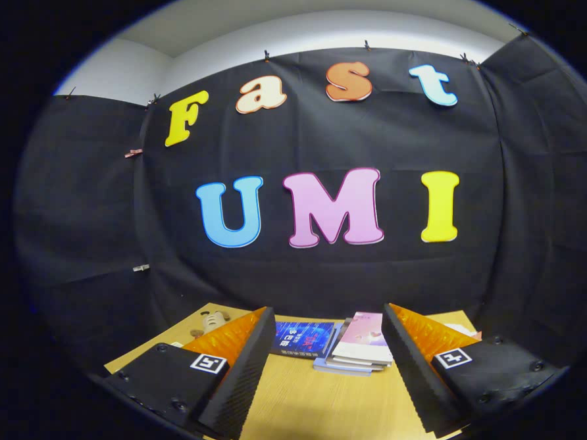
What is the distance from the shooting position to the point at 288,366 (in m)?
0.507

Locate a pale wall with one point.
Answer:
[324, 31]

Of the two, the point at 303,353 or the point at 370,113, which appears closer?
the point at 303,353

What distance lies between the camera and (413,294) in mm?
748

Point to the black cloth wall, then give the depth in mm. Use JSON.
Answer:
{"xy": [330, 143], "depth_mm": 776}

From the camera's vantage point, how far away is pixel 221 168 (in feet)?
2.981

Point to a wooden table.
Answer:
(310,406)

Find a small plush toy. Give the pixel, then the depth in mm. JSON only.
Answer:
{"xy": [212, 319], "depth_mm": 736}

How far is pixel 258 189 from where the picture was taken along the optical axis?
0.869m

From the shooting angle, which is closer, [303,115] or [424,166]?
[424,166]

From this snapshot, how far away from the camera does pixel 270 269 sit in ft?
2.935

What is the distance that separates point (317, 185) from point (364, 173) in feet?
0.602

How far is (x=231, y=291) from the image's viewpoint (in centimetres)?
97.5

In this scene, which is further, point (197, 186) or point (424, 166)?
point (197, 186)

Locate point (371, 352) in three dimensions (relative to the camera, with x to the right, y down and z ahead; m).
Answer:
(0.180, 0.389, 0.421)

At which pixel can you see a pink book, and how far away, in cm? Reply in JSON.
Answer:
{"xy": [364, 337], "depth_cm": 49.6}

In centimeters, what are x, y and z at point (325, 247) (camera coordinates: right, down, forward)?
(12.2, 12.3, 82.2)

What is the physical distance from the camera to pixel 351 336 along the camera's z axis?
51.4 cm

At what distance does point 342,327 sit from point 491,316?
0.792 m

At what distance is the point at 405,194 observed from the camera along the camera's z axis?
2.376 ft

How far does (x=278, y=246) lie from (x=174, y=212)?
611 mm

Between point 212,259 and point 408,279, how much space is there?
88.6cm

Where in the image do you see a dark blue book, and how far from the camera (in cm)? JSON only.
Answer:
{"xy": [302, 339], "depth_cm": 57.6}
